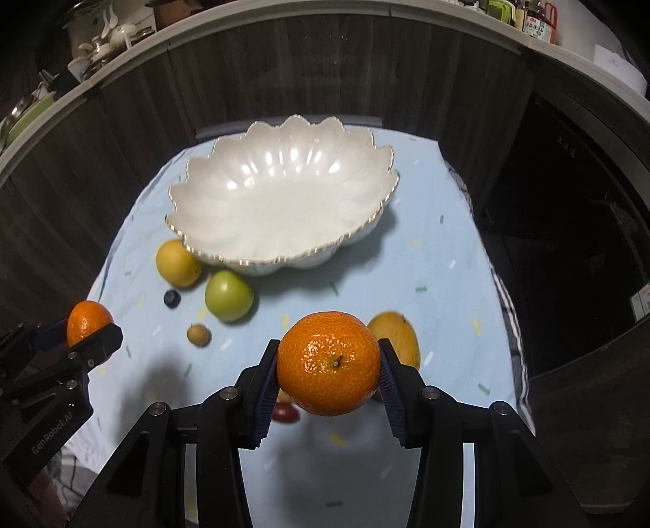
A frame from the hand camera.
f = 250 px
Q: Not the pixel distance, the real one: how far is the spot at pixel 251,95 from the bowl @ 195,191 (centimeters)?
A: 45.1
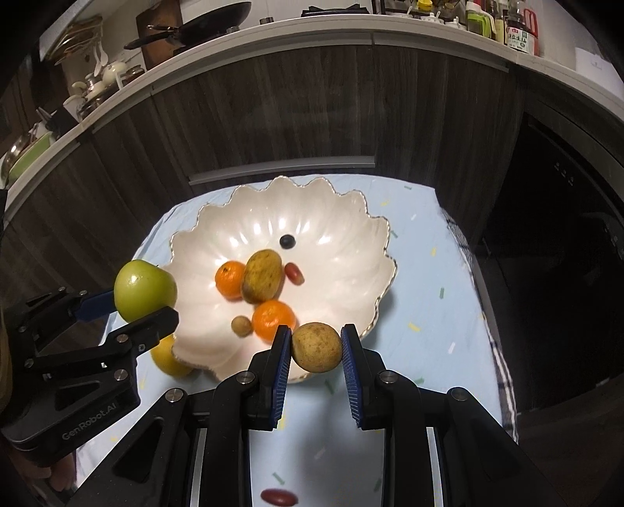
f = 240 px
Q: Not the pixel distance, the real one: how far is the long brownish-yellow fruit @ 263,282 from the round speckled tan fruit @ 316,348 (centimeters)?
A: 16.5
